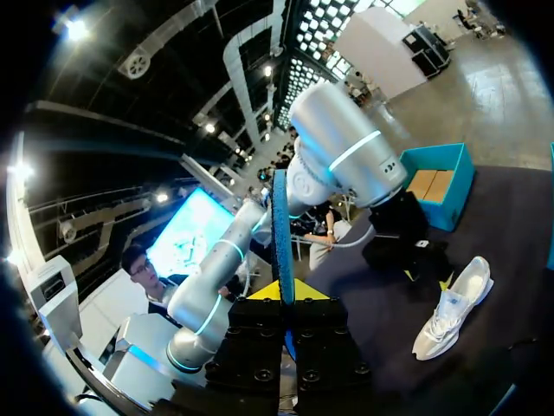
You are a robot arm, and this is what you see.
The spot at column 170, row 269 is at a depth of 1.558 m.
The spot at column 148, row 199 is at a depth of 5.424 m.
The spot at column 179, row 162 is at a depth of 5.970 m.
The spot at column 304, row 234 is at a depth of 1.872 m.
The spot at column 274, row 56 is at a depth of 5.171 m.
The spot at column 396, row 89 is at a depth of 4.044 m.
